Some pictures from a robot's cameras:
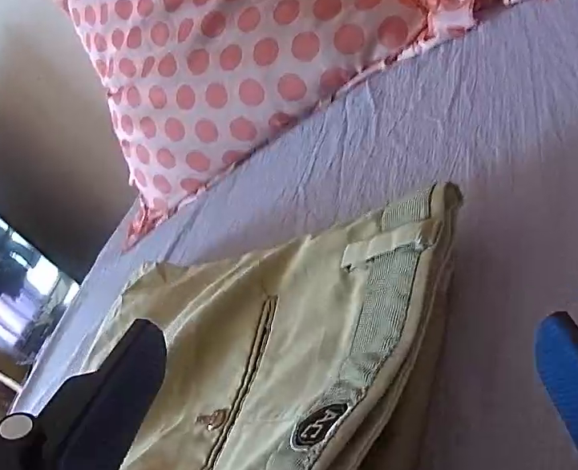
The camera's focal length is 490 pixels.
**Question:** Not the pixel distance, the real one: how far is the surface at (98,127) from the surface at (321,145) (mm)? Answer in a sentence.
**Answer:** The real-world distance between the surface at (98,127) and the surface at (321,145) is approximately 627mm.

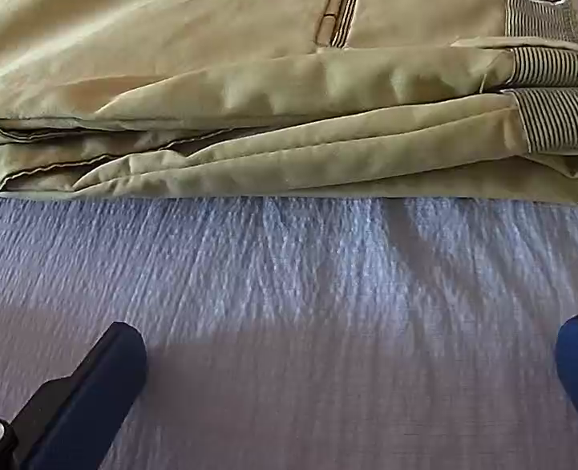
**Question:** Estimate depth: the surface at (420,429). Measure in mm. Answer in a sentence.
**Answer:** In camera coordinates, the surface at (420,429) has a depth of 102mm.

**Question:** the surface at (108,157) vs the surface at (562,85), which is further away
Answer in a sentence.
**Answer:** When the surface at (108,157) and the surface at (562,85) are compared by camera distance, the farther is the surface at (108,157).

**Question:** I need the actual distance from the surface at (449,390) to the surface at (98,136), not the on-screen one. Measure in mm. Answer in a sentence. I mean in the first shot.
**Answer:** The surface at (98,136) lies at a distance from the surface at (449,390) of about 876mm.

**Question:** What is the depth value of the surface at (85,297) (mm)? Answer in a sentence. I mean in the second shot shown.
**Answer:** The camera sees the surface at (85,297) at a depth of 132mm.

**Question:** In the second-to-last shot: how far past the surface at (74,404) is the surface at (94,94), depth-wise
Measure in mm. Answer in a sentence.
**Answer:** The range offset of the surface at (94,94) beyond the surface at (74,404) is 730mm.

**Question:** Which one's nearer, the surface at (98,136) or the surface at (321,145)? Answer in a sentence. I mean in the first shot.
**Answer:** From the camera's viewpoint, the closer of the surface at (98,136) and the surface at (321,145) is the surface at (321,145).

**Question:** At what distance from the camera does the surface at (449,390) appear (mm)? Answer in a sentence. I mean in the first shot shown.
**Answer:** Relative to the camera, the surface at (449,390) sits at a depth of 165mm.

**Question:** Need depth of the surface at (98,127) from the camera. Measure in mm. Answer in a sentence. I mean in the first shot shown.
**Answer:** Seen from the camera, the surface at (98,127) lies at a depth of 874mm.

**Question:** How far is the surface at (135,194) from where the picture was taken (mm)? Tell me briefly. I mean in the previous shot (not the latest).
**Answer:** From the lens, the surface at (135,194) is about 996mm away.

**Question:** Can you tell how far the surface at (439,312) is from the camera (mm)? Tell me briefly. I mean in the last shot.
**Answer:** Measured from the camera, the surface at (439,312) is 117mm away.

